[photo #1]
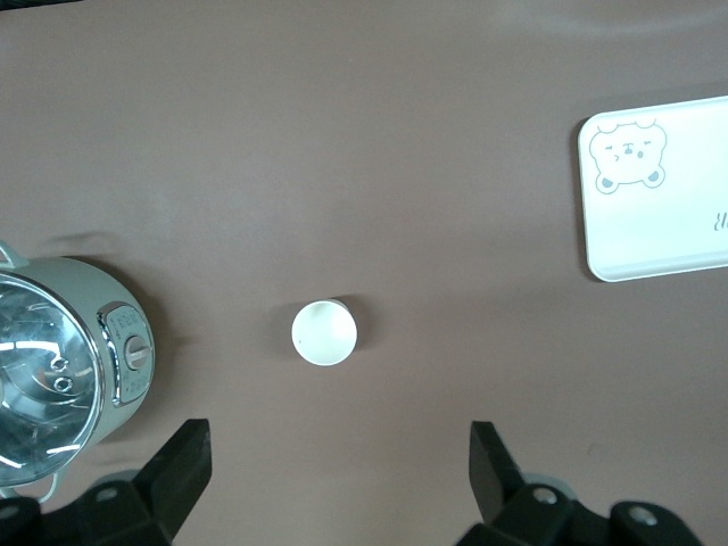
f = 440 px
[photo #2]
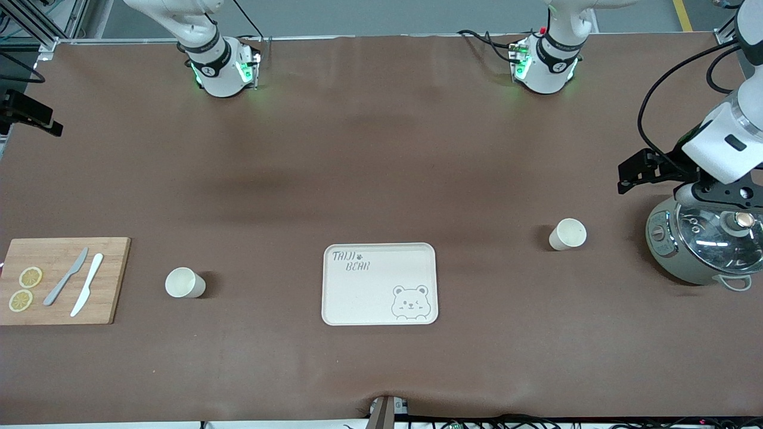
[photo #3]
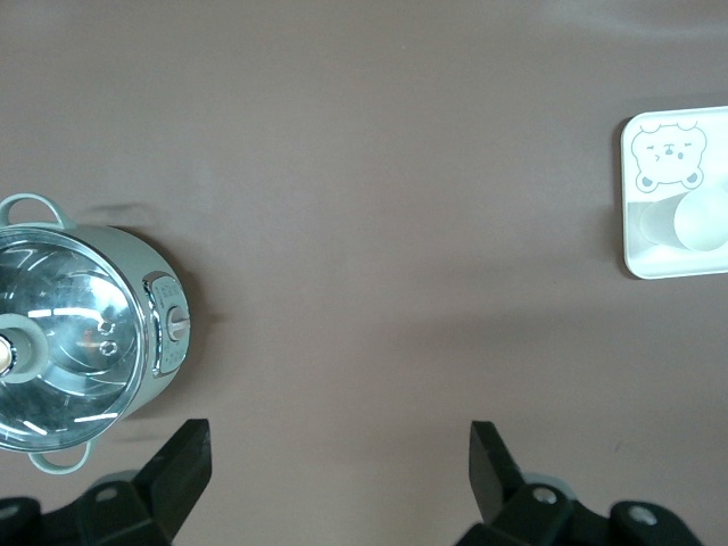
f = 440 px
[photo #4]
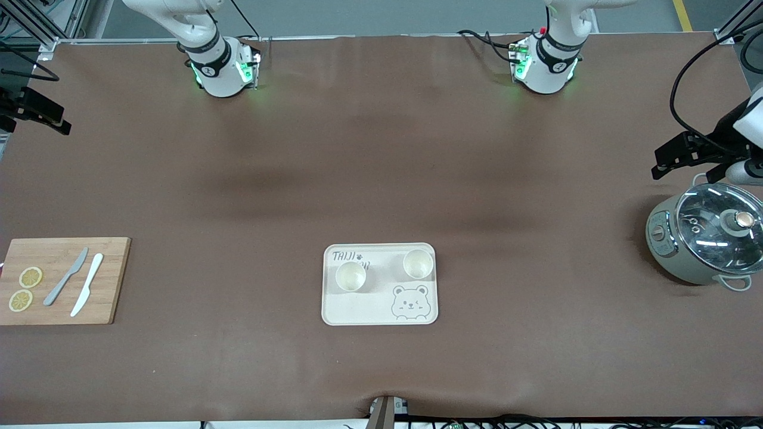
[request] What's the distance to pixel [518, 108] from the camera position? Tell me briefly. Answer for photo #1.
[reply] Approximately 57.3 centimeters.
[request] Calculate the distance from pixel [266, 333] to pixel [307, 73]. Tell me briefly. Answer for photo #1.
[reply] 34.8 centimeters
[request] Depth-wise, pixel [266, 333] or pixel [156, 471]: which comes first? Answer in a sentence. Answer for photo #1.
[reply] It looks like pixel [156, 471] is nearer.
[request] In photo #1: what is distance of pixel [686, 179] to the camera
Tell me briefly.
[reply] About 58.2 centimeters from the camera.
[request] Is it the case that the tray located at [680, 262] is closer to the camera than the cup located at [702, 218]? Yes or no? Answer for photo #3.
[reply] No
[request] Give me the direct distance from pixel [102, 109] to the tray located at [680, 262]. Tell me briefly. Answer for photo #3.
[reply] Around 80.0 centimeters.
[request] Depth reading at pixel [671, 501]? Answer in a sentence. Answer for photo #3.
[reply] Pixel [671, 501] sits about 63.4 centimeters away.
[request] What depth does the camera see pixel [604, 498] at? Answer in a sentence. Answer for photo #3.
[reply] It's about 63.2 centimeters away.
